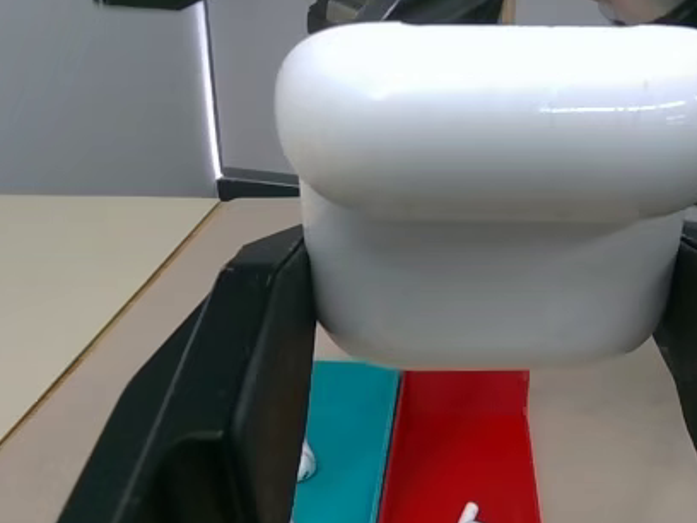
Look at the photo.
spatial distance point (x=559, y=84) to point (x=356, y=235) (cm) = 3.1
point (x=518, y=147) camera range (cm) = 6.9
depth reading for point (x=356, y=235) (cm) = 8.5
